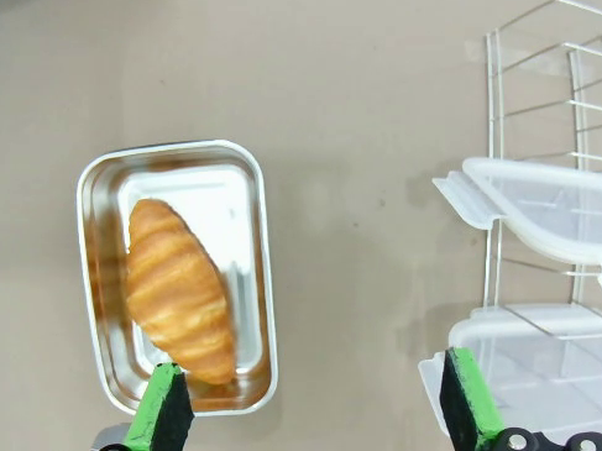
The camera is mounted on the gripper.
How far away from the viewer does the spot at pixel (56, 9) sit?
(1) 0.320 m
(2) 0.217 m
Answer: 1
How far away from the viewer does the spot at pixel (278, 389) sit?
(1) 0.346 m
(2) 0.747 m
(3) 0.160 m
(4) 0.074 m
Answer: 1
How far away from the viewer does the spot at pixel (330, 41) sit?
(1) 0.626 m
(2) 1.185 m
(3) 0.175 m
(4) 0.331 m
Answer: 4
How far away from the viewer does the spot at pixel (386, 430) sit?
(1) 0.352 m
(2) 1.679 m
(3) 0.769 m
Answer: 1
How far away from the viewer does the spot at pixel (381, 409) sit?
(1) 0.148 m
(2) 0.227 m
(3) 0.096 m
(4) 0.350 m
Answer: 4
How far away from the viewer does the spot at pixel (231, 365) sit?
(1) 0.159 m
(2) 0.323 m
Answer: 2
